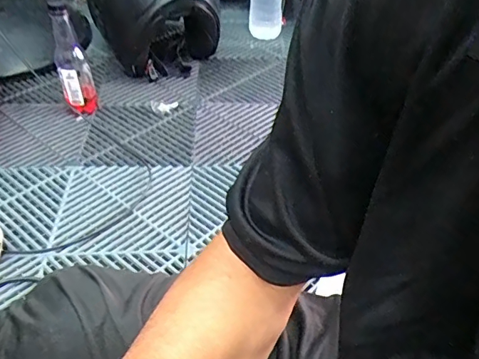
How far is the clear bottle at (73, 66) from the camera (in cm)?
87.0
